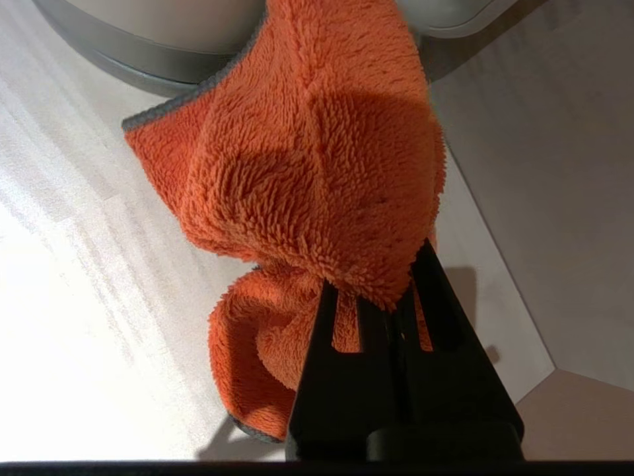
Which is the more distant of the point at (133, 377) and the point at (568, 53)? Tell me briefly.
Answer: The point at (133, 377) is farther.
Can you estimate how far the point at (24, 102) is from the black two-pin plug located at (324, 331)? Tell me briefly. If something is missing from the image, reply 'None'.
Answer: None
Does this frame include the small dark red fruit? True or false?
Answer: false
